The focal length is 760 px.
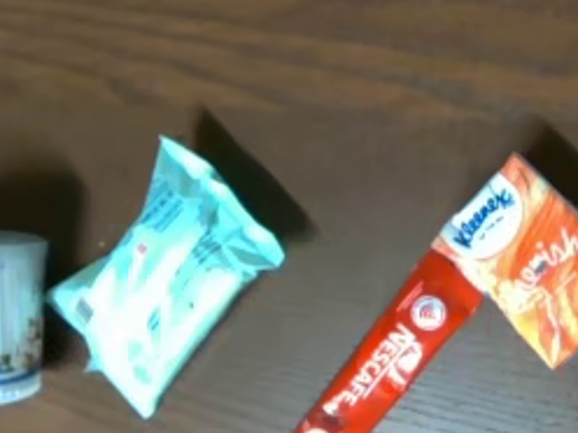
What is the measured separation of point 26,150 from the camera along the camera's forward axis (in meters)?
0.445

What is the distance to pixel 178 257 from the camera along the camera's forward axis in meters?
0.363

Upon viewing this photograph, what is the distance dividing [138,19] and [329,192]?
0.465 ft

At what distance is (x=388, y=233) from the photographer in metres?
0.349

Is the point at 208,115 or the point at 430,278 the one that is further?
the point at 208,115

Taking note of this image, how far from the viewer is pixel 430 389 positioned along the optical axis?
1.112ft

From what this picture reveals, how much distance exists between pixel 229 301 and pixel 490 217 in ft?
0.434

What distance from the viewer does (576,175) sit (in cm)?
31.3

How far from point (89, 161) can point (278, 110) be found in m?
0.117

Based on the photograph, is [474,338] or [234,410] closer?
[474,338]

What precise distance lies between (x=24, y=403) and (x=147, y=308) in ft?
0.428

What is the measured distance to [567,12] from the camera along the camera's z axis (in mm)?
316

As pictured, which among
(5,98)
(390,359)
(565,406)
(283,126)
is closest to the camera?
(565,406)

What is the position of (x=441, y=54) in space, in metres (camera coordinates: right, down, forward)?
(0.069, -0.071, 0.340)

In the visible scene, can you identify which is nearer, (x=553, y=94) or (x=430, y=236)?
(x=553, y=94)

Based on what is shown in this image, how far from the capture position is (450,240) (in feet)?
0.994

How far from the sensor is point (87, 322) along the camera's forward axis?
393mm

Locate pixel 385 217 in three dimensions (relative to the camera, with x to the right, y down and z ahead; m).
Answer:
(0.045, 0.001, 0.350)

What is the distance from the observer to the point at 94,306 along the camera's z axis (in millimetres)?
385

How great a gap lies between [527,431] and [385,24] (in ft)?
0.637

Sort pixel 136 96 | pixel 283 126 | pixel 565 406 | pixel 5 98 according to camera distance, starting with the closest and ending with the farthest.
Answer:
pixel 565 406
pixel 283 126
pixel 136 96
pixel 5 98

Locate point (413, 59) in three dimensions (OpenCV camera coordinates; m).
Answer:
(0.057, -0.070, 0.345)

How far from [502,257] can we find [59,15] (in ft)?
0.924
